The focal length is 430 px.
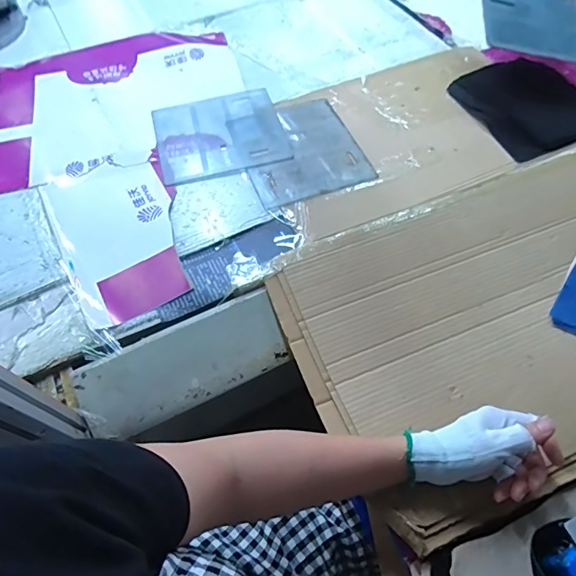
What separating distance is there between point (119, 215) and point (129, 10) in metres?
0.720

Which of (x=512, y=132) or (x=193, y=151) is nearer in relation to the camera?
(x=193, y=151)

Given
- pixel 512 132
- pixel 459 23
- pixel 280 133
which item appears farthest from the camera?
pixel 459 23

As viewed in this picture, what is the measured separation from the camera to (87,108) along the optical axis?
80.3cm

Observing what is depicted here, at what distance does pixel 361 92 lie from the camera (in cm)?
81.3

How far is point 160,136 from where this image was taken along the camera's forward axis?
75.9 centimetres

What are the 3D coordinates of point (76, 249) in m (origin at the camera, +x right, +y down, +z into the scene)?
(-0.316, -0.058, 0.647)

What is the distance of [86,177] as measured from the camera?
0.726m

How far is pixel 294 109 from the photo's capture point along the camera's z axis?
791 mm

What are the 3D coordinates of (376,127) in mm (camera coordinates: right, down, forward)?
(156, -285, 766)

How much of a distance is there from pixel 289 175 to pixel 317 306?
25.3cm

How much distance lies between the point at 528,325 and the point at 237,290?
0.379 meters

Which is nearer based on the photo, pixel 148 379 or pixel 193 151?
pixel 148 379

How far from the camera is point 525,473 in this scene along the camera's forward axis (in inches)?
16.44

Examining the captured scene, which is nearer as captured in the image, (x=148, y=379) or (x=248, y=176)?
(x=148, y=379)

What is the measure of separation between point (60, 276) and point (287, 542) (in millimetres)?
469

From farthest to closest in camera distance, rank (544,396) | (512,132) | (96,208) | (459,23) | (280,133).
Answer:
(459,23) → (512,132) → (280,133) → (96,208) → (544,396)

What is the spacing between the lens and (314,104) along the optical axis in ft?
2.620

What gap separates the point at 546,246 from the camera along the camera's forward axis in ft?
1.998

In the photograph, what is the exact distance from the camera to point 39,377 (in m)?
0.554

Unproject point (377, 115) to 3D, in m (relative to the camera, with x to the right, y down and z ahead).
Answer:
(0.160, -0.311, 0.779)

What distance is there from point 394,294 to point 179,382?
0.304 meters

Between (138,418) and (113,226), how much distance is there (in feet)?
0.964
